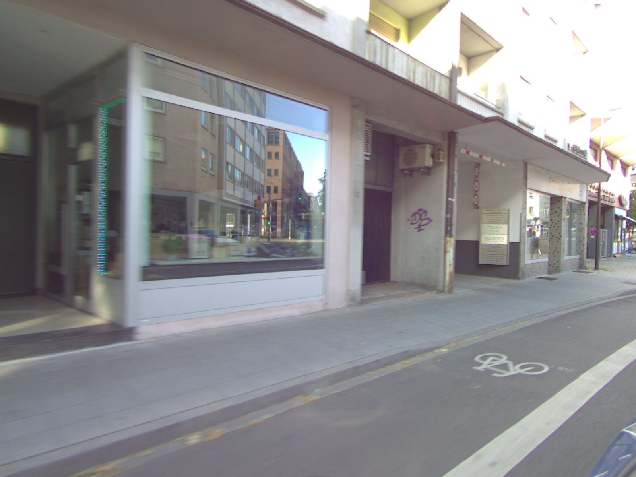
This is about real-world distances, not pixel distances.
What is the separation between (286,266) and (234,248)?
2.85 feet

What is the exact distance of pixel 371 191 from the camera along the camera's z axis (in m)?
9.76

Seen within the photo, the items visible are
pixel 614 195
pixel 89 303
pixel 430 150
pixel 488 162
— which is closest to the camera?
pixel 89 303

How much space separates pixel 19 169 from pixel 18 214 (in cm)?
73

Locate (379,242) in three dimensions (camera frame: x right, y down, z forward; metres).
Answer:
(1.56, 0.10, 10.02)

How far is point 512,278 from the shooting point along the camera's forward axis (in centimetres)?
1279

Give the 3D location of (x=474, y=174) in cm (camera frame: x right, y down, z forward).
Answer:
(555, -218, 1394)

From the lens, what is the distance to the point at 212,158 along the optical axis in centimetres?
1097

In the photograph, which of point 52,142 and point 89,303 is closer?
point 89,303

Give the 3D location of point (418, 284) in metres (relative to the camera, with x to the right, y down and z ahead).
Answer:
(2.51, 1.10, 9.87)

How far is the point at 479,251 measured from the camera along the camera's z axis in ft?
45.3

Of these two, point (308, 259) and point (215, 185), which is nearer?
point (308, 259)

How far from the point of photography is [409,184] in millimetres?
10169

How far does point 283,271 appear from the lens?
20.4 ft

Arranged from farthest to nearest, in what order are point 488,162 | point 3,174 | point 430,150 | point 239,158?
point 488,162 → point 239,158 → point 430,150 → point 3,174

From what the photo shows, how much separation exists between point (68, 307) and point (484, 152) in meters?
10.5

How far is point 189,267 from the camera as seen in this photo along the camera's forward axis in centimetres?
519

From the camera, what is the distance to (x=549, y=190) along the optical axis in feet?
47.5

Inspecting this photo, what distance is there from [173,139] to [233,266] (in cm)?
592

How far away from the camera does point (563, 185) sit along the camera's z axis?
15162 mm

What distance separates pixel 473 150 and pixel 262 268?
296 inches

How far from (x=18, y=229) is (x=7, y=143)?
139cm

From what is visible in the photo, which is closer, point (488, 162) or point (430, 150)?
point (430, 150)
